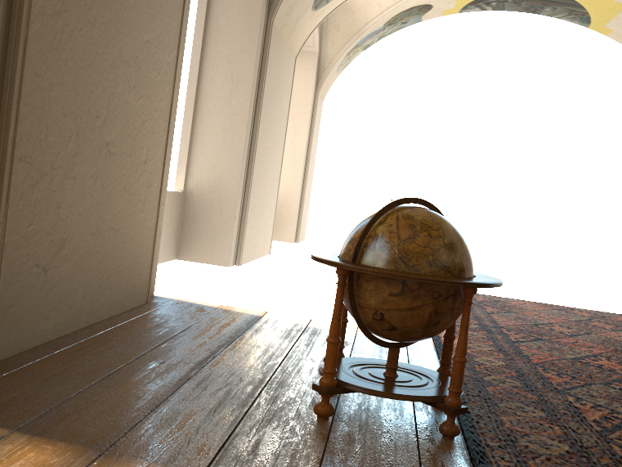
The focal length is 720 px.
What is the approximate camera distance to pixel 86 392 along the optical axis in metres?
4.42

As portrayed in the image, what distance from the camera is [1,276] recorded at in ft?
15.5

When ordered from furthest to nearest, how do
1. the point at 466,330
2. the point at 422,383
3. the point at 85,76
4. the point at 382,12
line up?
the point at 382,12 → the point at 85,76 → the point at 422,383 → the point at 466,330

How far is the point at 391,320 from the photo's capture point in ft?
14.7

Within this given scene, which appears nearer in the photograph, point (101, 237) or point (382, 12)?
point (101, 237)

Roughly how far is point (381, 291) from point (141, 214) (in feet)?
11.7

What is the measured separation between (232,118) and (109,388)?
7.95m

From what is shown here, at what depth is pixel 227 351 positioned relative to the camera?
600 cm

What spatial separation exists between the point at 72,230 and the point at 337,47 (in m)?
15.0

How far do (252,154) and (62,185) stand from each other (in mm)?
7082

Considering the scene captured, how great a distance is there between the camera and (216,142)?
39.5 feet

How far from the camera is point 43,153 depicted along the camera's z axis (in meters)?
5.09

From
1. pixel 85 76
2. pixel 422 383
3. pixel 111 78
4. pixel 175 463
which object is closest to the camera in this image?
pixel 175 463

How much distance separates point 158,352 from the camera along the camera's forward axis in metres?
5.67

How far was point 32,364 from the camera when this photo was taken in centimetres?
489

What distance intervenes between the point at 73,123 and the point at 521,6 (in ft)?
58.3

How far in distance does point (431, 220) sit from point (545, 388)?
2.34 m

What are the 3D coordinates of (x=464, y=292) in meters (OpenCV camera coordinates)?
(0.93, 0.36, 4.37)

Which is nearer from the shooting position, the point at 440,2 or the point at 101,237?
the point at 101,237

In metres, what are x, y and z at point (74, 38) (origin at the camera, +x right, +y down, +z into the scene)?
(-1.70, -1.41, 5.30)

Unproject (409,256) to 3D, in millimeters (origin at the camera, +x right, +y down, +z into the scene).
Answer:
(596, 139, 4383)

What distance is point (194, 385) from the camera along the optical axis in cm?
487

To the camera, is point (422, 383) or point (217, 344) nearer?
point (422, 383)
